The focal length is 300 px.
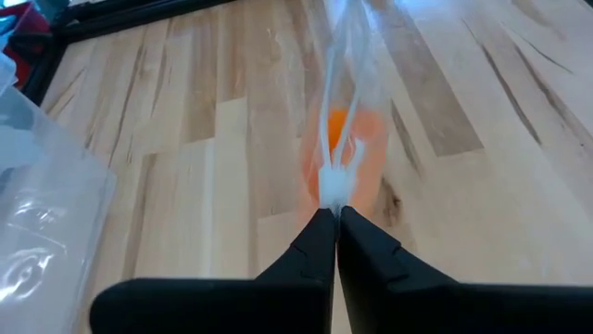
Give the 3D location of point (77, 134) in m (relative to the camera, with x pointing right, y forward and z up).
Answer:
(-0.291, 0.390, 0.046)

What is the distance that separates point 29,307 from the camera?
0.903ft

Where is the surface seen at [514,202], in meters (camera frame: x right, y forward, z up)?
(0.180, 0.247, -0.027)

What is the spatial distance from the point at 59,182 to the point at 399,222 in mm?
380

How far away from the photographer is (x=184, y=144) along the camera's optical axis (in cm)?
34.6

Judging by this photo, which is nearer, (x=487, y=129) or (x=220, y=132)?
(x=487, y=129)

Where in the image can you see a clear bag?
[357,56]

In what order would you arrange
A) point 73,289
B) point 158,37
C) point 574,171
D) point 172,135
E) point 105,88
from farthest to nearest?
1. point 158,37
2. point 105,88
3. point 172,135
4. point 73,289
5. point 574,171

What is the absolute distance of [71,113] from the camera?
41.5 centimetres

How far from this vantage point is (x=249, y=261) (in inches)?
10.32

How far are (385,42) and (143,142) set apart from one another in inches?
12.72

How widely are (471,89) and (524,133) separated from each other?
69 mm

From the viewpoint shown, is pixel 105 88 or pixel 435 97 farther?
pixel 105 88

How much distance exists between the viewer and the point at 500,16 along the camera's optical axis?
0.362 meters

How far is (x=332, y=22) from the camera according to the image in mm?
413

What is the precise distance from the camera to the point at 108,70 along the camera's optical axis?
452 millimetres

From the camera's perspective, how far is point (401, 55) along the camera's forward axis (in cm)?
35.8

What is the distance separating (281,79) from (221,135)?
0.104m
